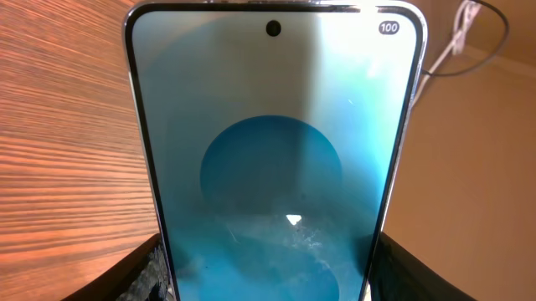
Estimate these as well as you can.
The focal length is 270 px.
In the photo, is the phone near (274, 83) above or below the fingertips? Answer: above
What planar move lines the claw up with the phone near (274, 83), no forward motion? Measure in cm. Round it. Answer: right: 0, up: 6
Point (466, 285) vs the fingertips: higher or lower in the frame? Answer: lower
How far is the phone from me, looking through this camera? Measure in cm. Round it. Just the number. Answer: 7
